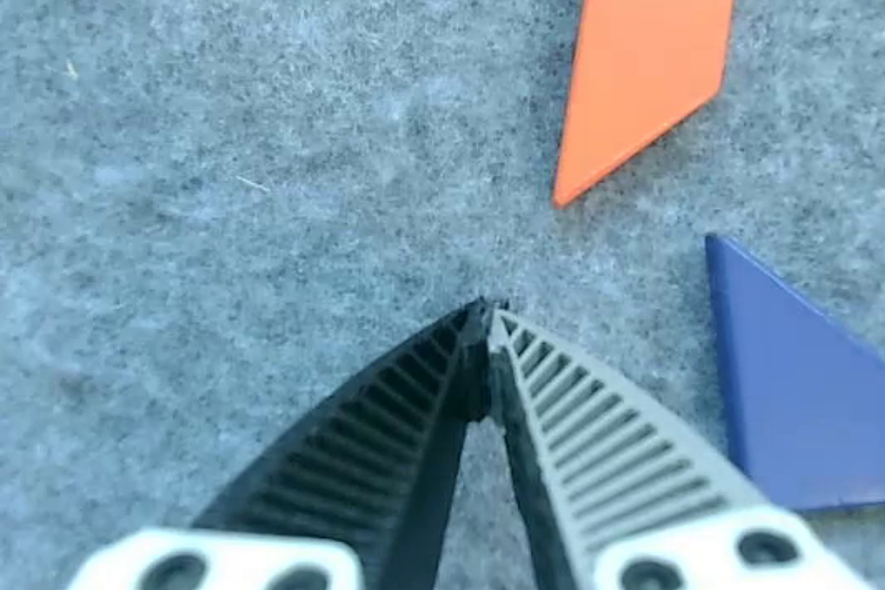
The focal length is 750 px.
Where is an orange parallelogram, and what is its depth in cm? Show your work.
Location: (660, 9)
Edge pixels: (583, 5), (729, 28)
Apparent size = √((729 - 583)² + (28 - 5)²) = 148 px
True size ≈ 2.5 cm
Depth = focal length × true size / apparent size = 750 × 2.5 / 148 = 12.7 cm
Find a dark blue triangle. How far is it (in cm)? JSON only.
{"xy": [822, 403], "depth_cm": 12.0}
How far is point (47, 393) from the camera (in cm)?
13.1
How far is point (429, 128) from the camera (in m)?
0.134
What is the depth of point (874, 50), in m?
0.134
